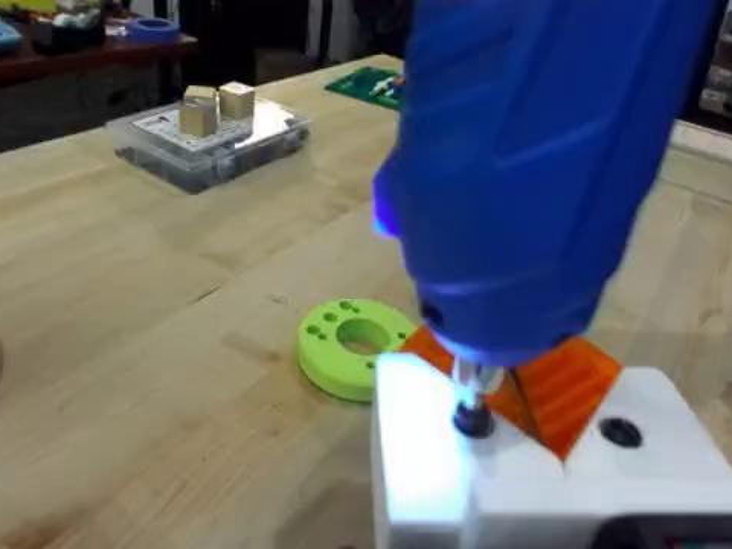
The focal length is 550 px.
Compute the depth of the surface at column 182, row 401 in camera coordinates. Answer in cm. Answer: 34.2cm
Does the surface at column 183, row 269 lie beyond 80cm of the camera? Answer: no
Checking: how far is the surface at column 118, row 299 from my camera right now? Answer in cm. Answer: 40.8cm
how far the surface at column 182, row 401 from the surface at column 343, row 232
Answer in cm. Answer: 24.1cm
